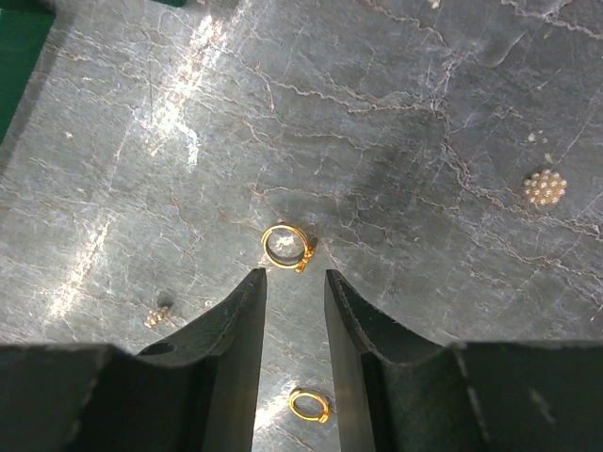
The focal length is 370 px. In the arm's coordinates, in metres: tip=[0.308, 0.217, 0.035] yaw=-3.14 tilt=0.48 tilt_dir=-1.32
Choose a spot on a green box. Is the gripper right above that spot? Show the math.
Green box: pixel (25, 23)
Going straight down, the gripper lands at: (301, 254)
Gap right in the picture ≈ -0.099 m
Gap up in the picture ≈ 0.094 m
Picture right, in the arm's axes = (cos(yaw), sin(yaw)) = (cos(-3.14), sin(-3.14)) = (-1.000, -0.002)
Picture up, in the arm's axes = (-sin(yaw), cos(yaw)) = (0.002, -1.000)
Move = gap right * picture right + gap up * picture up = -0.099 * (-1.000, -0.002) + 0.094 * (0.002, -1.000) = (0.099, -0.094) m
Target = tip + move = (0.308, 0.217) + (0.099, -0.094) = (0.407, 0.123) m
Length of the move = sqrt(0.099^2 + (-0.094)^2) = 0.137 m
Lined up (within 0.02 m)? 0.137 >= 0.02, so no
